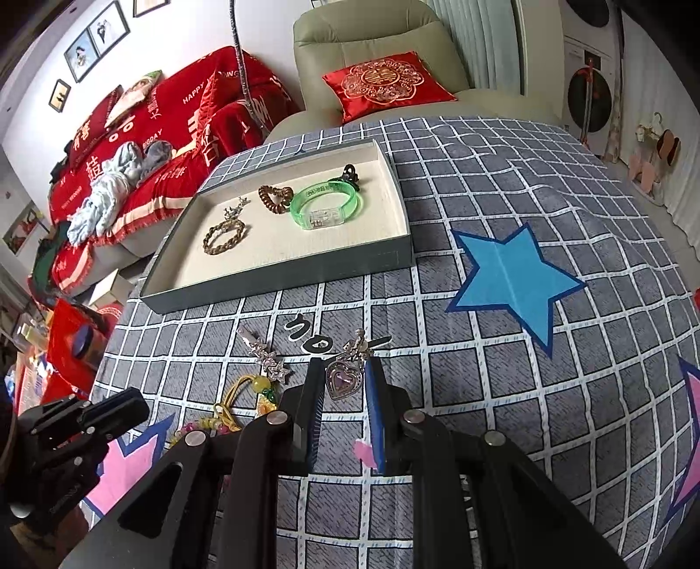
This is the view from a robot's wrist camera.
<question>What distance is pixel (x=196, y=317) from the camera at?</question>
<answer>24.8cm</answer>
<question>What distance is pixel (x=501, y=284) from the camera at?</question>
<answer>18.8cm</answer>
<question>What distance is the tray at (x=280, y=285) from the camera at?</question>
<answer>23.2cm</answer>
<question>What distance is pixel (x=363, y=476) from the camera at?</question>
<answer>13.7cm</answer>
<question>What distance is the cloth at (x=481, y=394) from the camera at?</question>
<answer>14.8cm</answer>
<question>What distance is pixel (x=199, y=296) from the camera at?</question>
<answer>24.1cm</answer>
